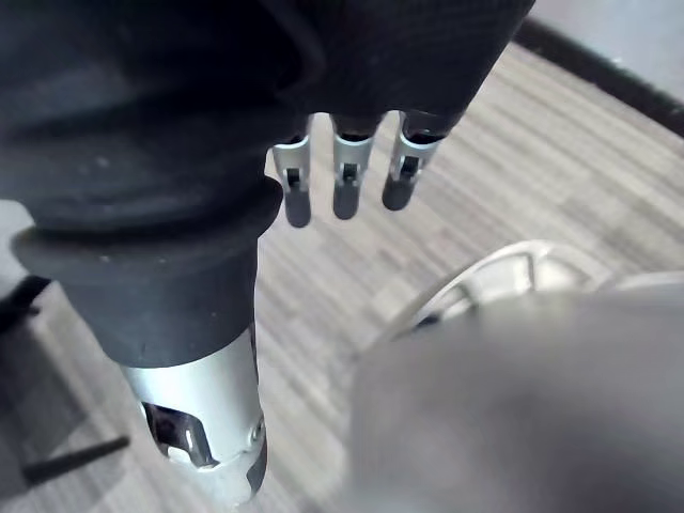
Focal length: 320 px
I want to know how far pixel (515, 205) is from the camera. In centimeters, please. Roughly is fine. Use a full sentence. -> The camera is separated from pixel (515, 205) by 62 centimeters.
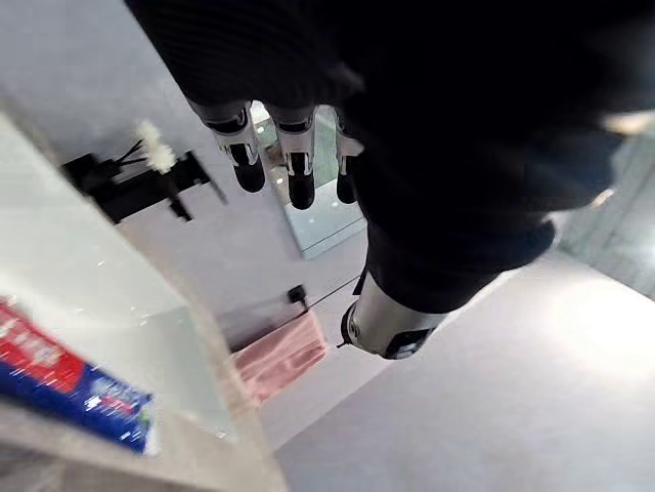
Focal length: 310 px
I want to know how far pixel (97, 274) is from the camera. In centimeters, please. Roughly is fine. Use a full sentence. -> The camera is separated from pixel (97, 274) by 47 centimeters.
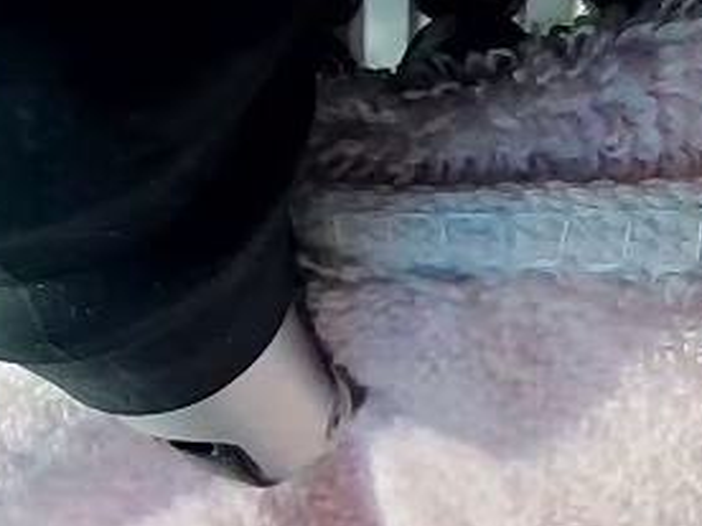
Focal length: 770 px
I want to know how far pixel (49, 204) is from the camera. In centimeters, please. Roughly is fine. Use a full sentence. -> The camera is separated from pixel (49, 204) by 7 centimeters.
